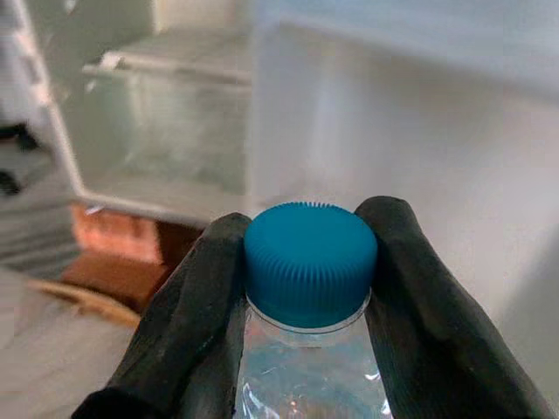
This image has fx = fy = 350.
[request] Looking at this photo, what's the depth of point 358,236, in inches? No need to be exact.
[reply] Somewhere near 3 inches.
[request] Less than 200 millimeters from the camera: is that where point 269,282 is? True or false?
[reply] True
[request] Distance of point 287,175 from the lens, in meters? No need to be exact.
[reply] I'd say 0.42 meters.
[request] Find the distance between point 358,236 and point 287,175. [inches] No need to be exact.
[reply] Around 14 inches, point to point.
